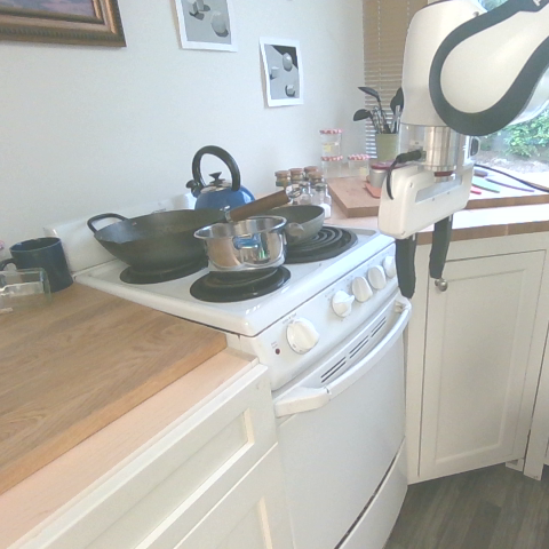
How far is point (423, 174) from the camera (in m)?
0.544
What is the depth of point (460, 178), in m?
0.637
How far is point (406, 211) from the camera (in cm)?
53.2
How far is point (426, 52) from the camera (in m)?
0.505
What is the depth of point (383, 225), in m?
0.544
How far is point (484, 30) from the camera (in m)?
0.396
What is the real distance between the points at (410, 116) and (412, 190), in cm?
9.2
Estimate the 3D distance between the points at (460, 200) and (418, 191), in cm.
12.8
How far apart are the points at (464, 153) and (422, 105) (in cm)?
8.2
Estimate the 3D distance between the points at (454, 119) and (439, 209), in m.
0.179
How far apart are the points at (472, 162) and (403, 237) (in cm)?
16.2
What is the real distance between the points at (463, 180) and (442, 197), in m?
0.068
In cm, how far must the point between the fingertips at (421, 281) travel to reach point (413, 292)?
4.6
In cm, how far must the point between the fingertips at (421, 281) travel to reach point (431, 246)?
5.8
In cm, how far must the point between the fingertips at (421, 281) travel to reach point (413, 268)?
6.4
